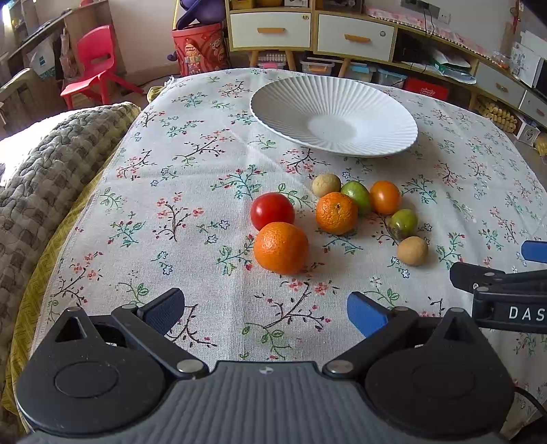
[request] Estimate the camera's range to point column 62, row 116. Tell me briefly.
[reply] Roughly 11.5 inches.
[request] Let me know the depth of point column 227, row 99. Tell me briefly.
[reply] I'd say 14.3 inches.
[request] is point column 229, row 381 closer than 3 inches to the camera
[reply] Yes.
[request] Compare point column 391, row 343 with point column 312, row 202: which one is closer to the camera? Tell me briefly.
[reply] Point column 391, row 343 is nearer the lens.
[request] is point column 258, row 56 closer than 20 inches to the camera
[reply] No.
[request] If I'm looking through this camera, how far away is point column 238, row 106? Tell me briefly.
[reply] Its depth is about 13.6 inches.
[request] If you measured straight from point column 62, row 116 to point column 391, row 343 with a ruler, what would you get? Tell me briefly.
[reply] I'd say 19.7 inches.
